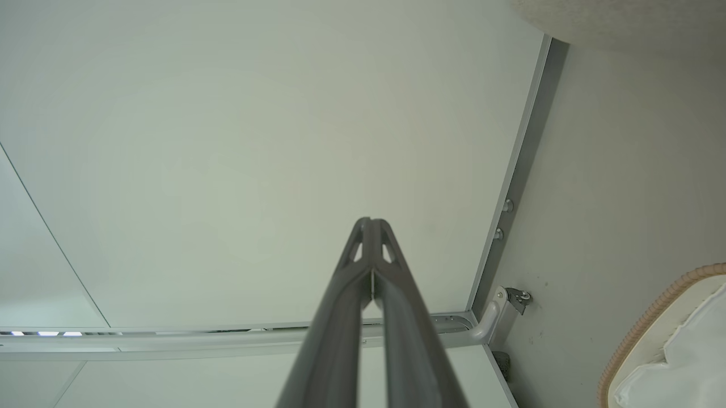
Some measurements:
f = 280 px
I'd like the distance from the camera to the point at (527, 300). Answer in inches.

28.1

The point at (670, 148) or the point at (405, 169): which one is farther away from the camera?

point at (405, 169)

Distance of the point at (585, 315) from the lens, in inches?

22.1

What's the 3D distance the point at (527, 300) to the point at (585, 315), in inches?

6.2

Can you tell how far the point at (574, 100) is from the camera, in inches?

23.0

Camera distance of the point at (291, 110), in inches?

23.3

Estimate how far from the lens the point at (389, 47) is. Answer in inches.

21.7

